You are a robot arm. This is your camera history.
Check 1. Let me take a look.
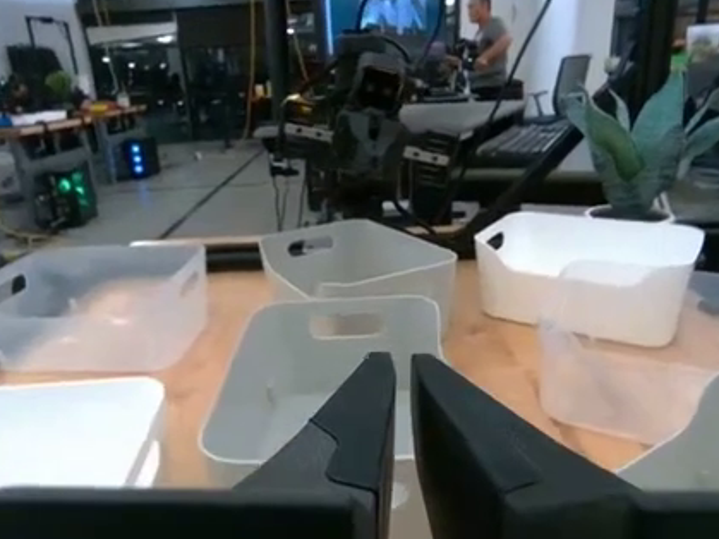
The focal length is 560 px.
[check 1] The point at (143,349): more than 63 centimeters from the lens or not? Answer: No.
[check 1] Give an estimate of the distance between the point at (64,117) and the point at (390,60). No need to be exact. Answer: Approx. 448 centimeters.
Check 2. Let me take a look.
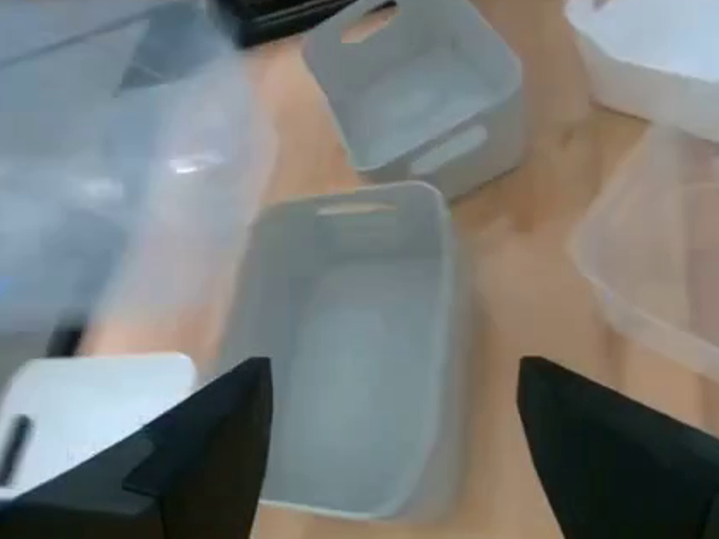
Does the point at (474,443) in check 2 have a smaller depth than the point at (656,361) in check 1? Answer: Yes.
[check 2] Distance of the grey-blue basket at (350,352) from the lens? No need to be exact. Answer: Approx. 41 centimeters.
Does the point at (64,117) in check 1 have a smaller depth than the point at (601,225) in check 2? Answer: No.
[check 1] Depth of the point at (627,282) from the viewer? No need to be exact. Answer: Approx. 49 centimeters.
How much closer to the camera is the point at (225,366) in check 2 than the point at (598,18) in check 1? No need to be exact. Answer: 448 centimeters.
